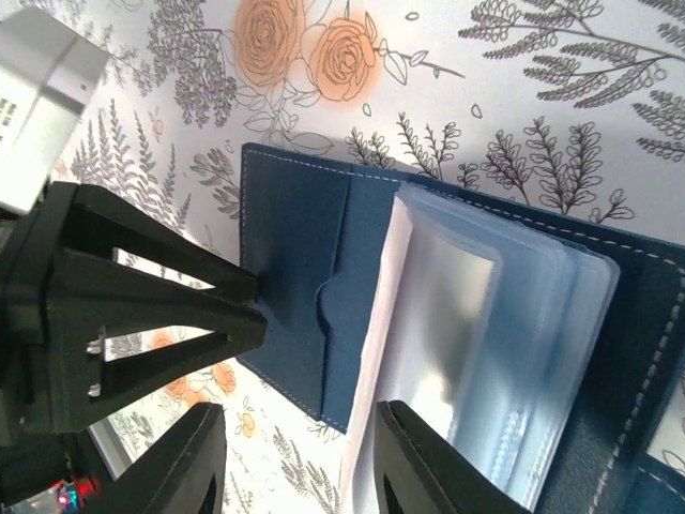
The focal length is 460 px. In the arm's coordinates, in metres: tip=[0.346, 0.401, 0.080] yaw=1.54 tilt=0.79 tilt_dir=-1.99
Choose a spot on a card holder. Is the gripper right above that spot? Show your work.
Card holder: pixel (315, 200)
Where the gripper would land: (417, 364)
Offset right in the picture ≈ -0.054 m
Offset up in the picture ≈ 0.043 m
Picture right, in the arm's axes = (cos(yaw), sin(yaw)) = (cos(1.54), sin(1.54)) = (0.031, 1.000)
Picture up, in the arm's axes = (-sin(yaw), cos(yaw)) = (-1.000, 0.031)
Move = offset right × picture right + offset up × picture up = -0.054 × (0.031, 1.000) + 0.043 × (-1.000, 0.031) = (-0.045, -0.053) m
Goal = tip + move = (0.346, 0.401) + (-0.045, -0.053) = (0.301, 0.348) m
Distance to move = √((-0.045)² + (-0.053)²) = 0.070 m
Lined up (within 0.02 m)? 0.070 ≥ 0.02, so no
